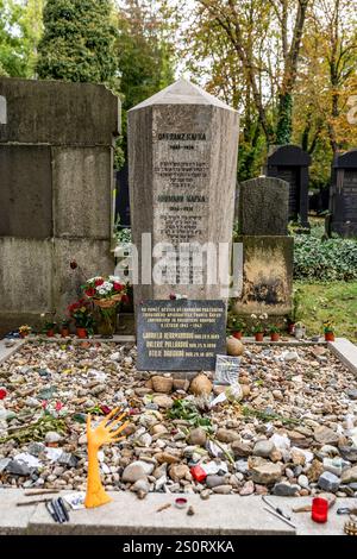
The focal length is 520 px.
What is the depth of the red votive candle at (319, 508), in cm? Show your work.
Edges: (320, 496), (318, 523)
Actual size ≈ 13.5 cm
Size in the image = √((320 − 318)² + (523 − 496)²) = 27 px
Distance from the camera = focal length × actual size ÷ size in the image = 520 × 13.5 ÷ 27 = 260.0 cm
